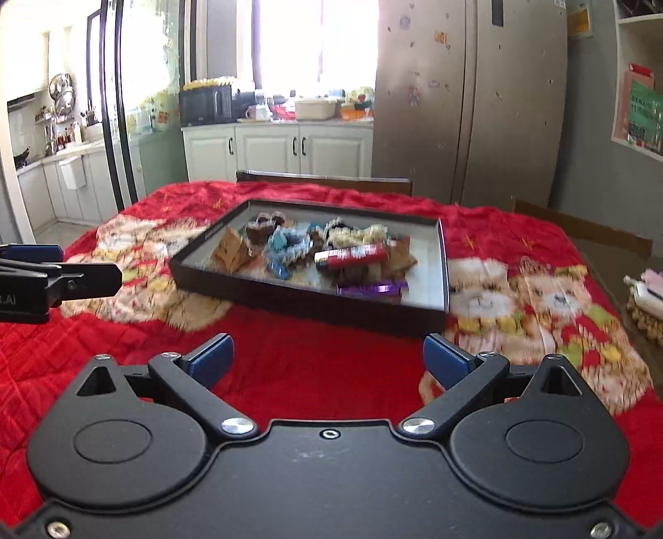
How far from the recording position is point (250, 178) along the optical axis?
2.526 feet

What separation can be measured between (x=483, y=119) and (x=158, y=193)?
127.9cm

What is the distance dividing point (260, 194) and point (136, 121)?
1683 mm

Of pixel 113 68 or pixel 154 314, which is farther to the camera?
pixel 113 68

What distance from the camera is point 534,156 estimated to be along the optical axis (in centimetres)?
114.1

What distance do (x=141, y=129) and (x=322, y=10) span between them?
1515 millimetres

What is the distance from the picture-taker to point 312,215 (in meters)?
0.49

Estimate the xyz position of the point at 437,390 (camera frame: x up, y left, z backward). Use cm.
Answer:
(-11.0, -9.2, -23.4)

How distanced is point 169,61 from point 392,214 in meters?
2.30

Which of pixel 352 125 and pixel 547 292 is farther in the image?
pixel 352 125

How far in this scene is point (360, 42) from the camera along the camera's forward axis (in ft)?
5.68

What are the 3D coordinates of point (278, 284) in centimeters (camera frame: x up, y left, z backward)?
(-2.3, 5.0, -30.1)

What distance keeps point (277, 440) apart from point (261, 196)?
1.974 feet

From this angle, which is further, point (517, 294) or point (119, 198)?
point (119, 198)

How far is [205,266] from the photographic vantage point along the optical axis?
387mm

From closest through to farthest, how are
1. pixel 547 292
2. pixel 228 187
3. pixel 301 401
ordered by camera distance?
pixel 301 401, pixel 547 292, pixel 228 187

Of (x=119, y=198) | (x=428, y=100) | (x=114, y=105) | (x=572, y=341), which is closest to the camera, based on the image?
(x=572, y=341)

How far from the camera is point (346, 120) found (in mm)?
1723

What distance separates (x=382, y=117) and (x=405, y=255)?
110.3 centimetres

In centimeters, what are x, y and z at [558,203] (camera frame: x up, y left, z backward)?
(28.1, -113.2, -119.9)

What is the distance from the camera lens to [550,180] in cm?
116.8

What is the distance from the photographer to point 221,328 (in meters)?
0.30

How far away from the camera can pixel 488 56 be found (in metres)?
0.98
